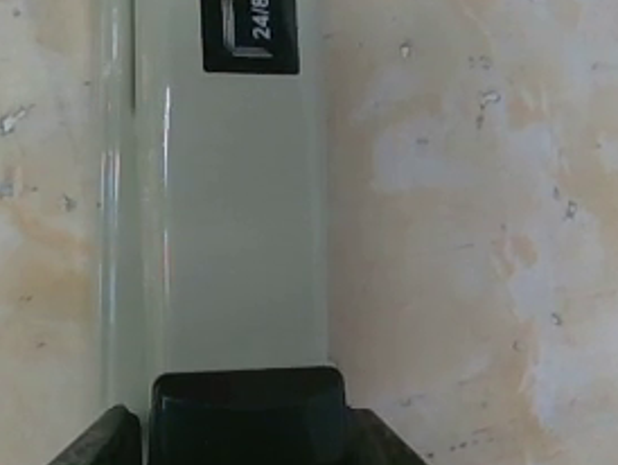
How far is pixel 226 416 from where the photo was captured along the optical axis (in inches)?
4.29

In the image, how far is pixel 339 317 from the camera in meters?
0.168

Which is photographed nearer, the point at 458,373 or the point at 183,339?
the point at 183,339

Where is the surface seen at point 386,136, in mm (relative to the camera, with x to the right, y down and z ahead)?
(14, -18, 168)

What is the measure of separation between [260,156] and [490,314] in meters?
0.078

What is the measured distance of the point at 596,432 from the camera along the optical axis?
18.6cm

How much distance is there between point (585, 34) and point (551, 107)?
0.015 m

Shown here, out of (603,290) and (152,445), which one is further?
(603,290)

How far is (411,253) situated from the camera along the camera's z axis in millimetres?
171

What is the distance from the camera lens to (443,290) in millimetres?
174

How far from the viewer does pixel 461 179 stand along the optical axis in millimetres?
173

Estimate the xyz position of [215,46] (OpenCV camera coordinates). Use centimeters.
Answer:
(-1.2, -2.4, 11.7)

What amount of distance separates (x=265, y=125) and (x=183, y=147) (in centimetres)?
1.1

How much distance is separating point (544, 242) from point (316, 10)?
0.080 metres

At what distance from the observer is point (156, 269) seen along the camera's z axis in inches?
4.48

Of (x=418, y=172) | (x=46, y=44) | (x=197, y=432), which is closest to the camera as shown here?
(x=197, y=432)

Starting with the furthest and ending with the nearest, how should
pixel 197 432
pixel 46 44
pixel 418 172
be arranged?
pixel 418 172, pixel 46 44, pixel 197 432

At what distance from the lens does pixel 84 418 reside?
15.7 cm

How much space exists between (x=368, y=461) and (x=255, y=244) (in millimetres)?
32

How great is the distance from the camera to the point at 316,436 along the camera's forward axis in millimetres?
111

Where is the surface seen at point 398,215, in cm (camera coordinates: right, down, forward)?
(1.7, -0.3, 17.0)

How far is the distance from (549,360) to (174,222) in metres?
0.099
